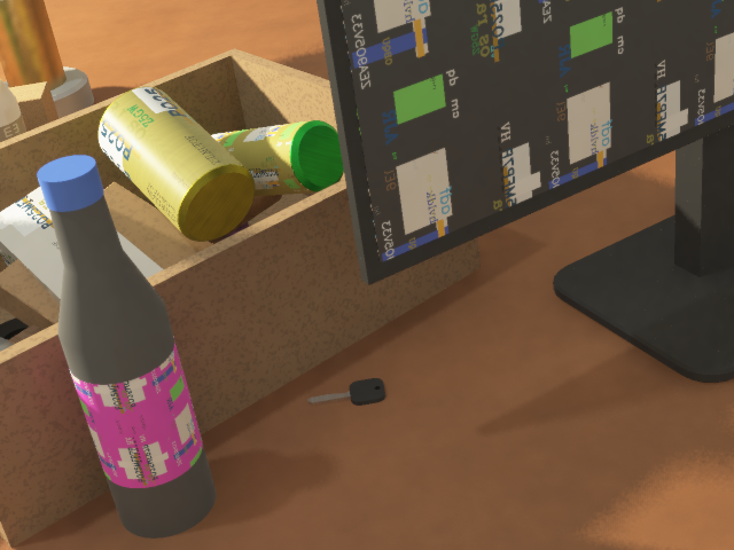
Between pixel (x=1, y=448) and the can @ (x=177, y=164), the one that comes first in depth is pixel (x=1, y=448).
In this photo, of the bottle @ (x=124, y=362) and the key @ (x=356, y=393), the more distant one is the key.
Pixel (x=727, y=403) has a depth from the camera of 70.8 cm.
